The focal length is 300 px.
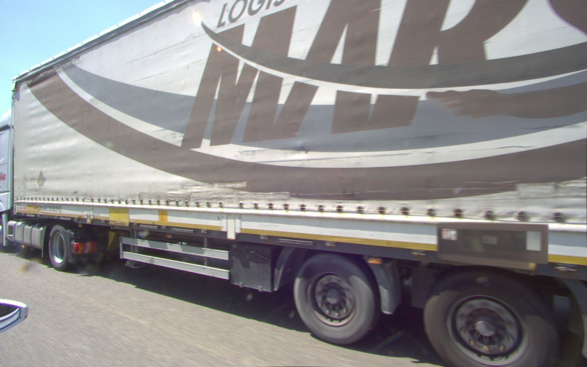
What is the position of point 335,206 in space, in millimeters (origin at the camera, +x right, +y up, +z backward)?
(394, -157, -2861)

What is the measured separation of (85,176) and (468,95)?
5850mm

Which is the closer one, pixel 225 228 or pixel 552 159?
pixel 552 159

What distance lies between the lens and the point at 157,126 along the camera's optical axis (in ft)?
13.9

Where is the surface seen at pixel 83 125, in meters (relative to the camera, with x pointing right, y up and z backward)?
(-3.78, 1.10, -5.38)

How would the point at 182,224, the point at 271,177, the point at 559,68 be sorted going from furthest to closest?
the point at 182,224
the point at 271,177
the point at 559,68

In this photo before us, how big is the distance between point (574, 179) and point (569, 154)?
6.3 inches

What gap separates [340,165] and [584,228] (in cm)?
176

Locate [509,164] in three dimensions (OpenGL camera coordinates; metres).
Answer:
(1.55, 0.17, -2.16)

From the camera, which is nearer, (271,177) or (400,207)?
(400,207)

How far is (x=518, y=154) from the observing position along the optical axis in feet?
7.04

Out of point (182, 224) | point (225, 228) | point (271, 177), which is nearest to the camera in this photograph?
point (271, 177)

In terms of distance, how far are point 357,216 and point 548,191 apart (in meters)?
1.37

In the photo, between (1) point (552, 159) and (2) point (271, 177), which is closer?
(1) point (552, 159)

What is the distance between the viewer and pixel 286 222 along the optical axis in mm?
3158

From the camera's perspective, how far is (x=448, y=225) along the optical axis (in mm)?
2354

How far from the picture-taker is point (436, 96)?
2.40 meters

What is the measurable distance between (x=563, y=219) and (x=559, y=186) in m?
0.22

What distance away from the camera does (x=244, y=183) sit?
339 cm

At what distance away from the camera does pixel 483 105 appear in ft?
7.35

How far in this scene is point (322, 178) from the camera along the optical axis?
2.90 m

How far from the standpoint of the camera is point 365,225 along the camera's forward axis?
271cm

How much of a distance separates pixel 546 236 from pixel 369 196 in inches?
49.3
